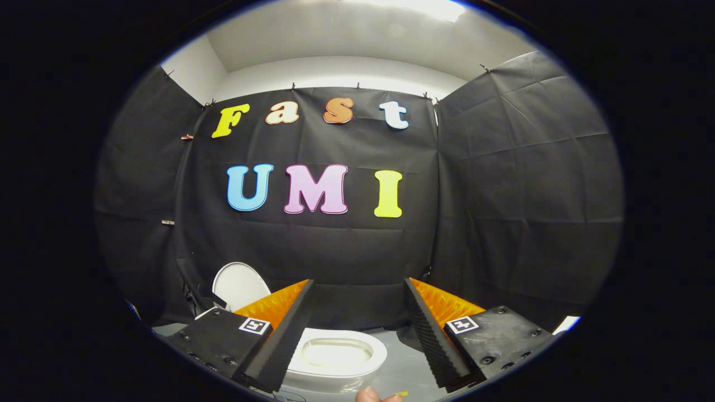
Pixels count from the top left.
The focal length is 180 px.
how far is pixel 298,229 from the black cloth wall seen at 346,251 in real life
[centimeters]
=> 32.6 cm
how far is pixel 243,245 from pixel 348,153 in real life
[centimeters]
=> 96.4 cm
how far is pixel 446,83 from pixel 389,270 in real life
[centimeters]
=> 216.3 cm
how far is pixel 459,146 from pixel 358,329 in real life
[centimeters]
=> 164.2 cm
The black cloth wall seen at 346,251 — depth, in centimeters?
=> 103.5 cm
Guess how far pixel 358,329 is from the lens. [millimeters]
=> 1017 mm
